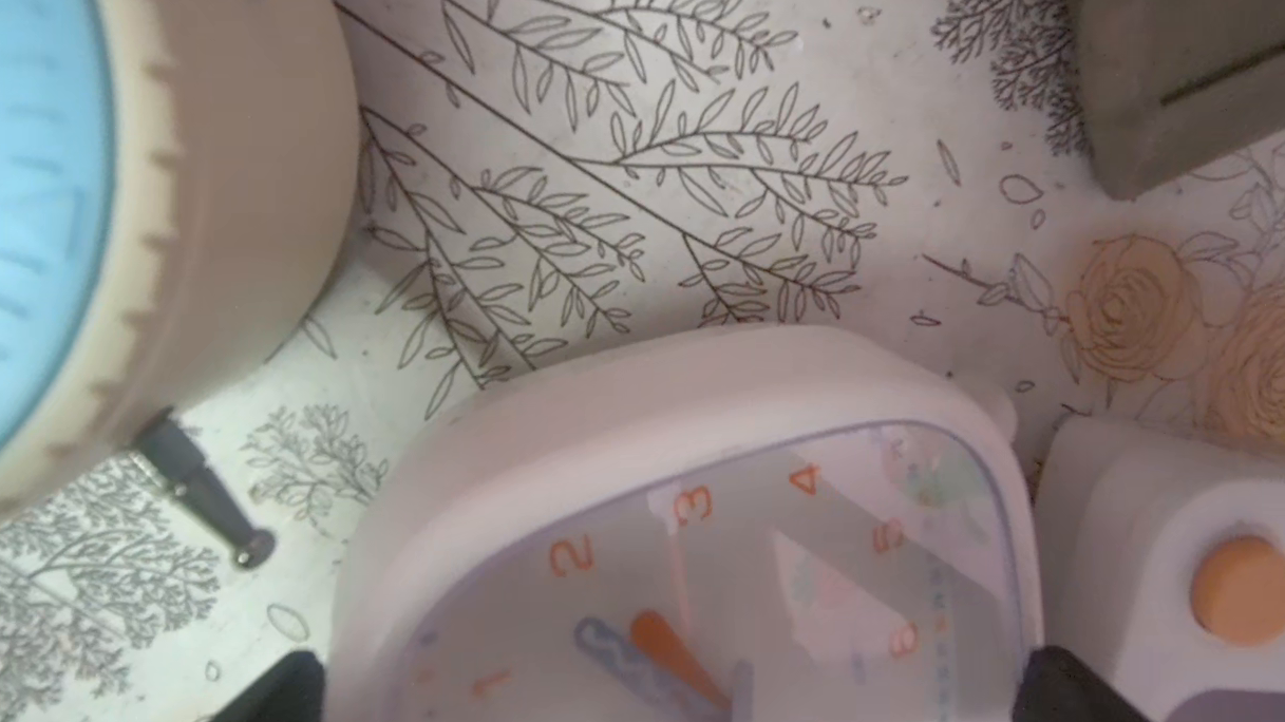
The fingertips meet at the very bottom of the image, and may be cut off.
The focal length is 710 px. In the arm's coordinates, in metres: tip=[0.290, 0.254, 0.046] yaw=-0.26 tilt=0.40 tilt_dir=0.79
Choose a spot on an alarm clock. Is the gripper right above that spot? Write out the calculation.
Alarm clock: at (15, 136)
Spot straight below the gripper: (640, 572)
Gap right in the image: about -0.056 m
Gap up in the image: about 0.066 m
Image right, in the arm's axes = (cos(yaw), sin(yaw)) = (cos(-0.26), sin(-0.26)) = (0.966, -0.257)
Image up, in the arm's axes = (-sin(yaw), cos(yaw)) = (0.257, 0.966)
Move = gap right * image right + gap up * image up = -0.056 * (0.966, -0.257) + 0.066 * (0.257, 0.966) = (-0.037, 0.078) m
Goal = tip + move = (0.290, 0.254) + (-0.037, 0.078) = (0.253, 0.332) m
Length of the move = sqrt((-0.037)^2 + 0.078^2) = 0.086 m
Lined up (within 0.02 m)? 0.086 >= 0.02, so no
